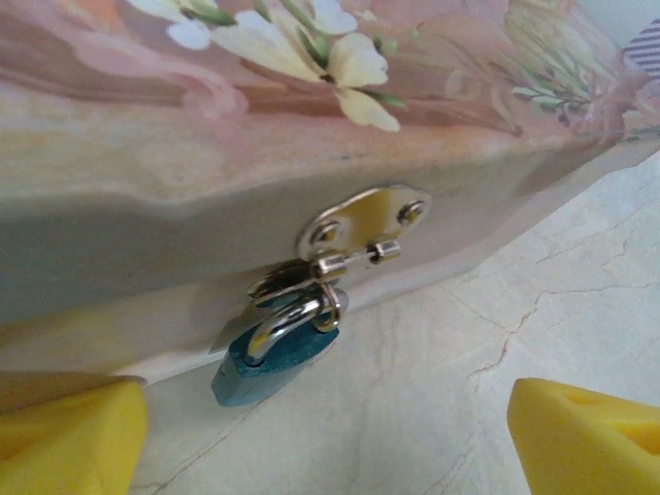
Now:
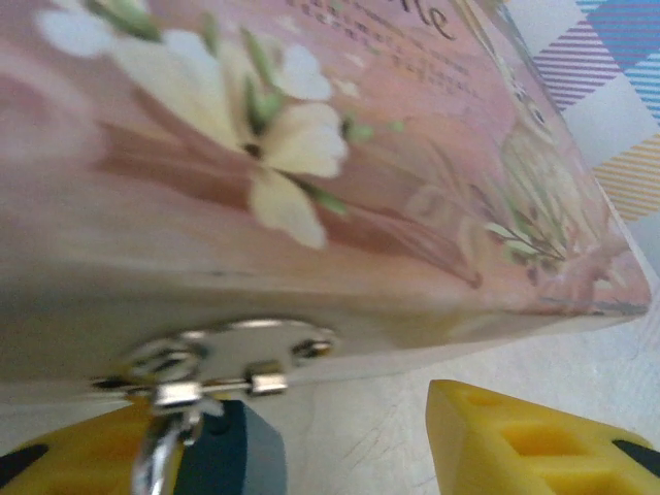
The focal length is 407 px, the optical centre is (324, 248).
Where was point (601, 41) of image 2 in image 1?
out of view
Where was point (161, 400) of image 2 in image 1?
moved
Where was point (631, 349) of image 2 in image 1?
out of view
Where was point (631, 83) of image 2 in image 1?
out of view
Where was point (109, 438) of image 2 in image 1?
on the gripper
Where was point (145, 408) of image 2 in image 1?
on the gripper
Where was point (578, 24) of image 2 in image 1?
out of view
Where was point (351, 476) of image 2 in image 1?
out of view
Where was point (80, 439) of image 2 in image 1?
on the gripper
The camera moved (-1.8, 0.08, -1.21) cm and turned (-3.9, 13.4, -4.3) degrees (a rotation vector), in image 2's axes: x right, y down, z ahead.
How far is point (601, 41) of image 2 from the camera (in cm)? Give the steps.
Same point in image 1: out of view, so can't triangulate
Depth ~ 51.4 cm
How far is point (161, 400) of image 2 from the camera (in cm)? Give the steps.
Same point in image 1: it moved, so can't triangulate
Depth ~ 6.2 cm
